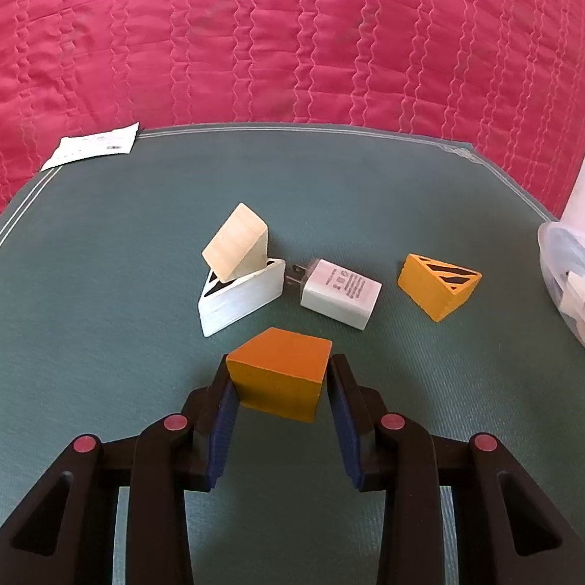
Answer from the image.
To place a cup beside the orange wedge at (438, 286) on the side away from the white charger, should it go right or left of the orange wedge at (438, 286) in the image? -> Right
If two balls were rolled at equal speed straight from the camera, one to the white wedge at (242, 300) and one to the printed paper slip, which object would be hit first, the white wedge at (242, 300) or the printed paper slip? -> The white wedge
Looking from the camera, where would a wedge on the white wedge at (242, 300) stop it from drifting sideways into the white charger, left or right? -> Right
Seen through the front of a slide of this image, which side holds the orange wedge at (438, 286), left or right? -> Right
Seen from the camera, does reaching the printed paper slip from its left put the hand between the orange block at (281, 381) and the printed paper slip? -> No
Would the bare wood wedge at (234, 239) need a longer hook than the printed paper slip to pull it in to the camera? -> No
